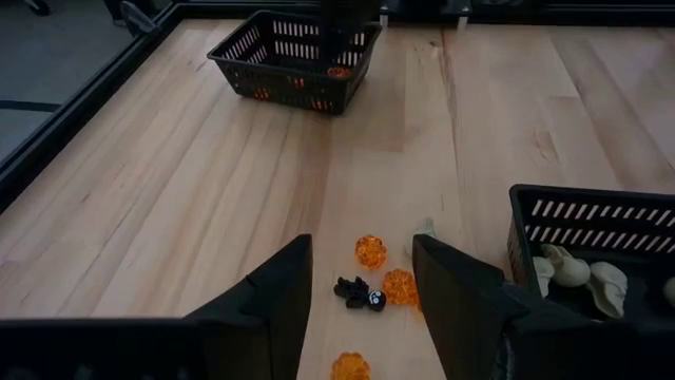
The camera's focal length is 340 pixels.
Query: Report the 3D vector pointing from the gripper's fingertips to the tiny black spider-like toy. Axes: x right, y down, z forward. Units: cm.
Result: (-0.1, 4.5, 11.5)
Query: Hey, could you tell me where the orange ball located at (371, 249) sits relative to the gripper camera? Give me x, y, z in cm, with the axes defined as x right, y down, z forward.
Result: (2.3, 4.0, 24.6)
